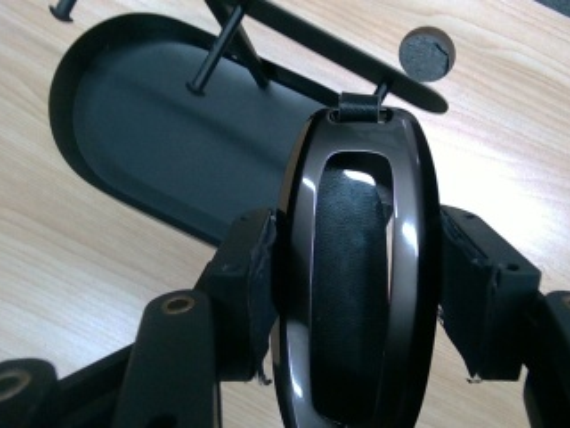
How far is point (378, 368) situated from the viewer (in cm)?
8.6

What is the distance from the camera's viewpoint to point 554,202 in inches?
12.39

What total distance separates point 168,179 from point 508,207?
0.978ft

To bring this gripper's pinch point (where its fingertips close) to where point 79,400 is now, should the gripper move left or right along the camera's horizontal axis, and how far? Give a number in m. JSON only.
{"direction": "left", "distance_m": 0.051}

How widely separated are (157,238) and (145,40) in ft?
0.570

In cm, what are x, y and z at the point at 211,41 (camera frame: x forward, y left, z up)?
(34.1, 6.3, 14.9)

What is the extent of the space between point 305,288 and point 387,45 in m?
0.303

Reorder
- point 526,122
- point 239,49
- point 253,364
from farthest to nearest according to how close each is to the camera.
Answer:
1. point 526,122
2. point 239,49
3. point 253,364

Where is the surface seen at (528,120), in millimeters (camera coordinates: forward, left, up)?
(317, -211, 81)

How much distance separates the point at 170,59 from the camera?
34.9 centimetres

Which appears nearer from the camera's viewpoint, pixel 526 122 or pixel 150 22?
pixel 526 122

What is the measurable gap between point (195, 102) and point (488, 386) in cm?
35.6

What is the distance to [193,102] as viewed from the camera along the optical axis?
34.8 centimetres

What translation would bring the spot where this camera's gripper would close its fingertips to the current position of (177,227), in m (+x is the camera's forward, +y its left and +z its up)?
(0.237, 0.112, -0.005)

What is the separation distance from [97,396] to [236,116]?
0.302 metres

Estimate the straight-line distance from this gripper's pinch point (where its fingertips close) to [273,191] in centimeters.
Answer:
23.2

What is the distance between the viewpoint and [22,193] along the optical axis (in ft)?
1.194

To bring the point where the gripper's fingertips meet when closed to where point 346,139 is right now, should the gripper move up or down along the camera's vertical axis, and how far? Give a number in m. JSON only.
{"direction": "up", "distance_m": 0.024}

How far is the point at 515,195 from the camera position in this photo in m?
0.318

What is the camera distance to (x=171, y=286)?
0.349 meters

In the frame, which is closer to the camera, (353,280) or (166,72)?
(353,280)

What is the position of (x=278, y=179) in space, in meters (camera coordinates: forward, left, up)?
(0.339, 0.005, 0.030)

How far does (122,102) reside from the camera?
354 mm

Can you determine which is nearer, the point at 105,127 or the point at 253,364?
the point at 253,364

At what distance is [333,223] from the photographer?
0.090 meters

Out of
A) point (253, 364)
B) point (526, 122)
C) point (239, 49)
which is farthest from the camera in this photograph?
point (526, 122)

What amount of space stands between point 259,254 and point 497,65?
0.335 meters
